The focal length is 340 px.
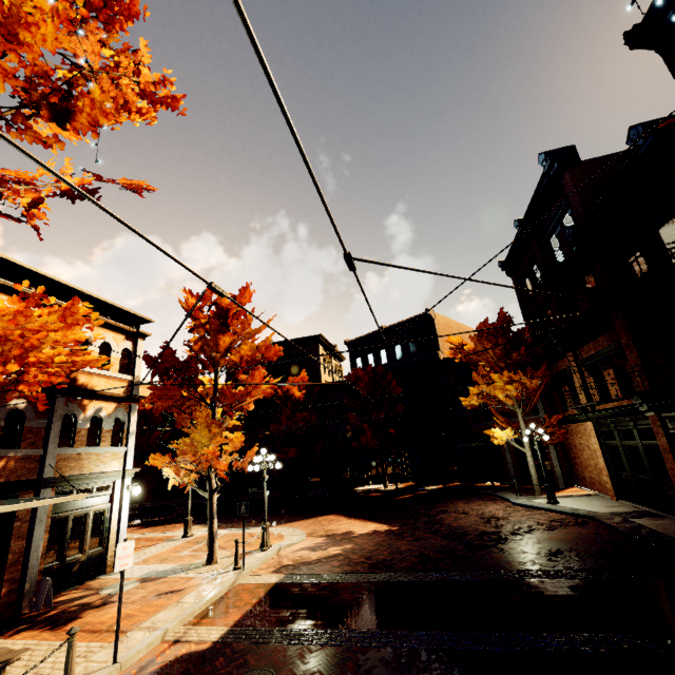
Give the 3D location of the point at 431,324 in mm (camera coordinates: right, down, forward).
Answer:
(8426, -1177, 30125)

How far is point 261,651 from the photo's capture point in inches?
255

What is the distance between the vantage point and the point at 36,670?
632 cm

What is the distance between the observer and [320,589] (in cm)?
910

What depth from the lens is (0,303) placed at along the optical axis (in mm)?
4516

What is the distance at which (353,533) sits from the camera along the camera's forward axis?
1474 cm

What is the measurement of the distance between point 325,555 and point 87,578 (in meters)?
7.96

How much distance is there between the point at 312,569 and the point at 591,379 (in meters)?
15.1

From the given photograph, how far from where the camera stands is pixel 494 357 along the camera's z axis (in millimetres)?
19609

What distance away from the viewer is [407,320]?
31203 millimetres

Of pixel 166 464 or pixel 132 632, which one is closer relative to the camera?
pixel 132 632

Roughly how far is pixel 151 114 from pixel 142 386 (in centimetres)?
4495

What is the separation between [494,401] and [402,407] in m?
10.2

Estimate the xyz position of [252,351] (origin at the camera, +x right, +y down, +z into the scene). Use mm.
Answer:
(-3591, 602, 14273)

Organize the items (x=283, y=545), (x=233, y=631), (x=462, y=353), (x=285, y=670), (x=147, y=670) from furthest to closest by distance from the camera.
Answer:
(x=462, y=353) > (x=283, y=545) > (x=233, y=631) > (x=147, y=670) > (x=285, y=670)

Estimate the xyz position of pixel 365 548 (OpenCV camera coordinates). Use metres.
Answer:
(1.01, 7.68, 12.25)

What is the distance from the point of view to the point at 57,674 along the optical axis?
20.1 feet

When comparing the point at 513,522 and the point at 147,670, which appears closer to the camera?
the point at 147,670

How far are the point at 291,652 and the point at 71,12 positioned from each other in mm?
12182

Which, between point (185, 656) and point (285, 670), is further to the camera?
point (185, 656)

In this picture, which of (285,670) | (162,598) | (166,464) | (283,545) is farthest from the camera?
(283,545)

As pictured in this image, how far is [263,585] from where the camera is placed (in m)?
9.71

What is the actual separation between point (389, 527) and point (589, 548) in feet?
24.6
